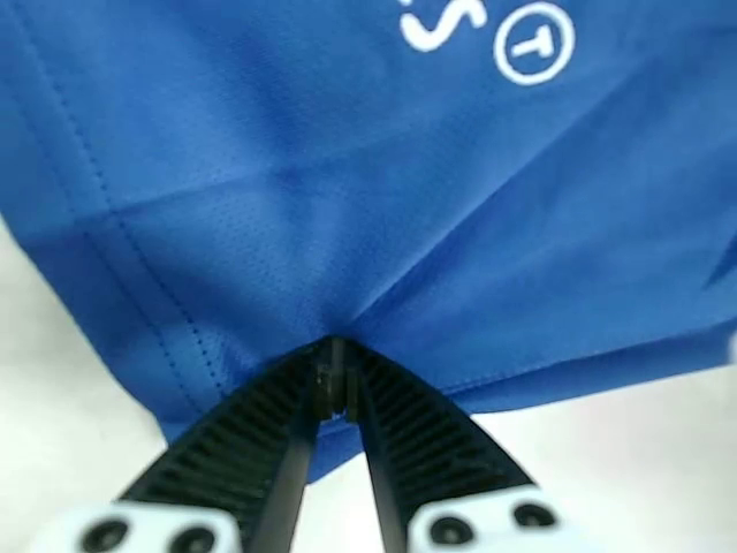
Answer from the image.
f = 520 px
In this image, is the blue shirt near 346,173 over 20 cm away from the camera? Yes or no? no
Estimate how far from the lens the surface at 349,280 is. approximately 11.1 cm
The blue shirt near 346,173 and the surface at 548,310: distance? approximately 5.9 cm
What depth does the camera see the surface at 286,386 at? approximately 10.2 cm
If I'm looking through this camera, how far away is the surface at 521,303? approximately 12.1 cm
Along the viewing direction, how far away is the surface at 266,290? approximately 10.5 cm
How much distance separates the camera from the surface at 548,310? approximately 12.3 cm
